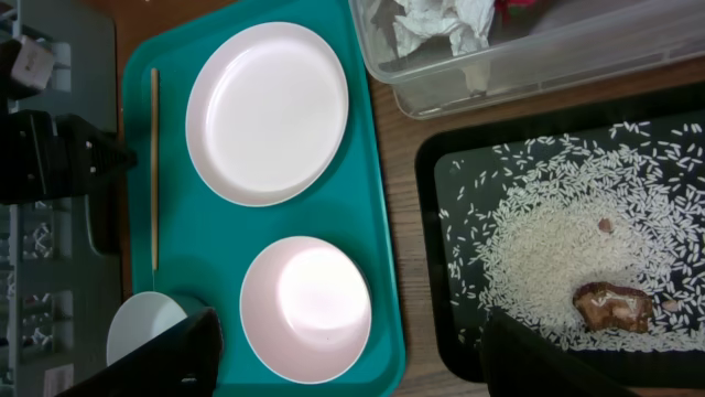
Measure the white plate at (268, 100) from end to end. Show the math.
True size ≈ 18.6 cm
Opposite edges: (225, 198), (308, 30)
Apparent size = sqrt((308 - 225)^2 + (198 - 30)^2) = 187 px
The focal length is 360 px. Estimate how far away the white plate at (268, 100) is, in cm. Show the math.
Depth = focal length * true size / apparent size = 360 * 18.6 / 187 = 35.8 cm
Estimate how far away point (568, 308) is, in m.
0.269
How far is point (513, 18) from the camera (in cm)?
28.4
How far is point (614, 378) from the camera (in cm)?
25.5
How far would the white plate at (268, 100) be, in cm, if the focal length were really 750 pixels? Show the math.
Depth = focal length * true size / apparent size = 750 * 18.6 / 187 = 74.6 cm
